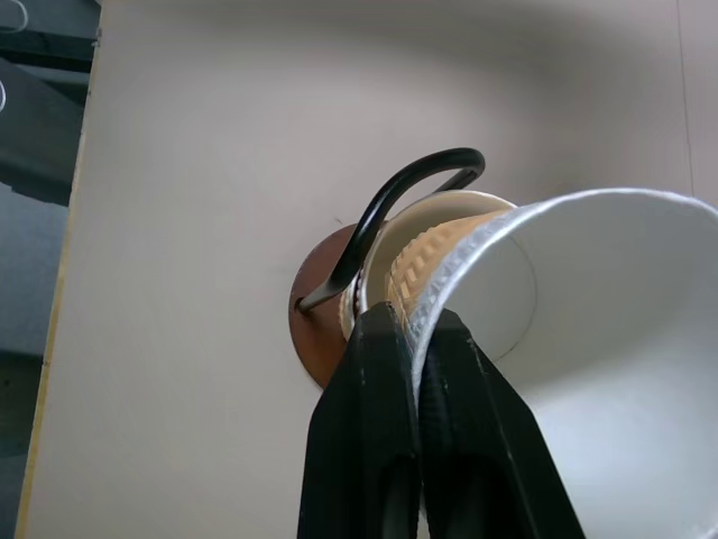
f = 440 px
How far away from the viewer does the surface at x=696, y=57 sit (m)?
0.356

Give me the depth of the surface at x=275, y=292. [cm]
25.3

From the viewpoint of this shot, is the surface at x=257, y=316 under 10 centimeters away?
nope

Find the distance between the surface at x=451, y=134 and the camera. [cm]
29.2

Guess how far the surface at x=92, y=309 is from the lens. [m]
0.231

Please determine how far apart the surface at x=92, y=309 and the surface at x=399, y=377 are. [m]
0.220

